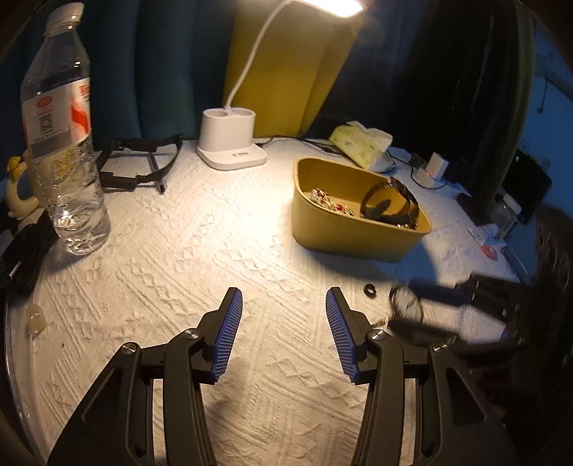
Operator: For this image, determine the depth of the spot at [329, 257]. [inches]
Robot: about 8.7 in
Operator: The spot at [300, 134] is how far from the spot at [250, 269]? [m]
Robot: about 0.376 m
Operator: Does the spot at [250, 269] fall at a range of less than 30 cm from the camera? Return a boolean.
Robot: true
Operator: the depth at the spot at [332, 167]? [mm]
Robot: about 270 mm
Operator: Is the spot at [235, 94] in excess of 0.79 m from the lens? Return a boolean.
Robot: false
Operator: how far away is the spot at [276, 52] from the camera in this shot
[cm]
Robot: about 28.7 cm
